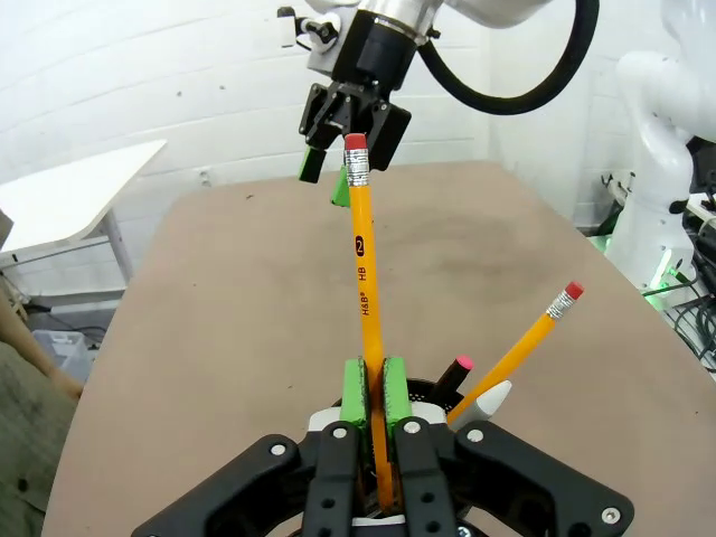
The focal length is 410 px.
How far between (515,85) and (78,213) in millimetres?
1547

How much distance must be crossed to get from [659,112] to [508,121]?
1.139m

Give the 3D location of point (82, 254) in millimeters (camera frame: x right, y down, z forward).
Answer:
(-1270, -92, 1569)

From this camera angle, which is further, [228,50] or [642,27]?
[642,27]

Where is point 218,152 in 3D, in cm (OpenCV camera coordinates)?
(-54.0, -47.3, 146.8)

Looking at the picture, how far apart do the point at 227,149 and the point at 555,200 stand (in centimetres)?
148.7

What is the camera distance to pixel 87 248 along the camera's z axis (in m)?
1.560

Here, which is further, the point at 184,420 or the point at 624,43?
the point at 624,43

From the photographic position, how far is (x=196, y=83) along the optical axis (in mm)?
1299

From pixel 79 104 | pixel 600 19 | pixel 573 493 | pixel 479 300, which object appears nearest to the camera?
pixel 573 493

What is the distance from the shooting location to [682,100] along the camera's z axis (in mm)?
404

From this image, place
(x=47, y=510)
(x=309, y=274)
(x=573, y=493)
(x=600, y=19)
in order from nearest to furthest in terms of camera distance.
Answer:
(x=573, y=493) < (x=47, y=510) < (x=309, y=274) < (x=600, y=19)

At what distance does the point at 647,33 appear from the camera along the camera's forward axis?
137.6 cm

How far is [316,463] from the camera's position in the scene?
97mm

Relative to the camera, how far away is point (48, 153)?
1295mm

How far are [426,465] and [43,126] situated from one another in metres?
1.853

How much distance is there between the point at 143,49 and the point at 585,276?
153.7 cm

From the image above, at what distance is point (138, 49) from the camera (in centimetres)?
117.2

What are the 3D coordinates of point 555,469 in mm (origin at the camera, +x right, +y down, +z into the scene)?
(47, 46, 80)

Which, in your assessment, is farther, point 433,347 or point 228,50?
point 228,50

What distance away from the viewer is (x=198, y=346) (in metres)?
0.351

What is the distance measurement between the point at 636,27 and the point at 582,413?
2070 mm

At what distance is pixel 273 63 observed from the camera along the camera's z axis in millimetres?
1315
